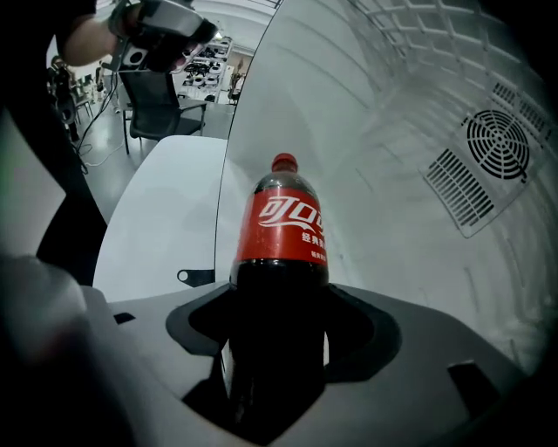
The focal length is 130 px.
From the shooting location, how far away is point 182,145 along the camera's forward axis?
0.267 metres

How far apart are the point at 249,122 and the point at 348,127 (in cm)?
16.5

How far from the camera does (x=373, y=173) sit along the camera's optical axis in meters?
0.187

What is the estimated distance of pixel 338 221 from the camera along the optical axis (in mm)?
255

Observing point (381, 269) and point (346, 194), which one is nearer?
point (381, 269)

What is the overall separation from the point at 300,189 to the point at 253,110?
0.155m

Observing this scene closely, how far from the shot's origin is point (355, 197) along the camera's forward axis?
22.2 centimetres

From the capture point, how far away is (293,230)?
0.096 metres

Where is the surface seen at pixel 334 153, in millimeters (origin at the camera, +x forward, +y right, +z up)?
(219, 104, 126)

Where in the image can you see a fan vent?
(498,143)

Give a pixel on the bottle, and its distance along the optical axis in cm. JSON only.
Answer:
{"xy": [281, 226], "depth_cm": 9.7}

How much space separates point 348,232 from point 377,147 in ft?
0.533

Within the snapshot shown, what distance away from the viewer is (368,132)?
0.574 feet

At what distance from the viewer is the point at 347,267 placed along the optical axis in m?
0.228

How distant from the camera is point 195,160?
261 mm

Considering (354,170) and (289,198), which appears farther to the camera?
(354,170)

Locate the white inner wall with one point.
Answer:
(391, 131)

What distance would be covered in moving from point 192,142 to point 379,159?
423 millimetres

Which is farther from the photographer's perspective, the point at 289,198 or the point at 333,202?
the point at 333,202

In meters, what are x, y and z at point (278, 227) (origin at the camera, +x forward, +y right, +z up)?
(0.097, 0.000, -0.005)
